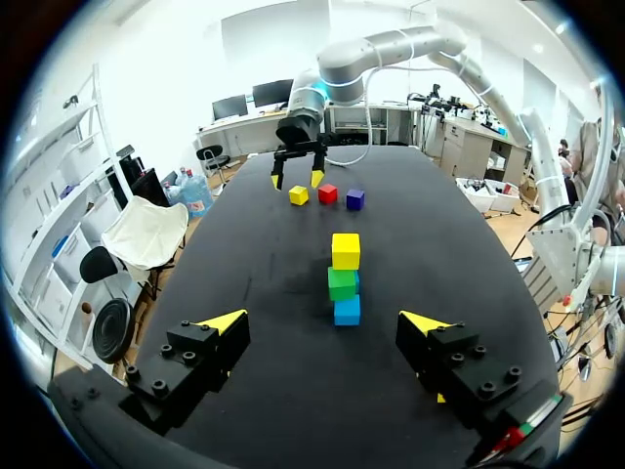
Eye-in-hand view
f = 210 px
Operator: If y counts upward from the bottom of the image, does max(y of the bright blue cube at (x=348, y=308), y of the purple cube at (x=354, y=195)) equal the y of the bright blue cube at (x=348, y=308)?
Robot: no
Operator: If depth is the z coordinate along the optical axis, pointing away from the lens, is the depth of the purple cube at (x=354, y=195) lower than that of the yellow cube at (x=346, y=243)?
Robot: no
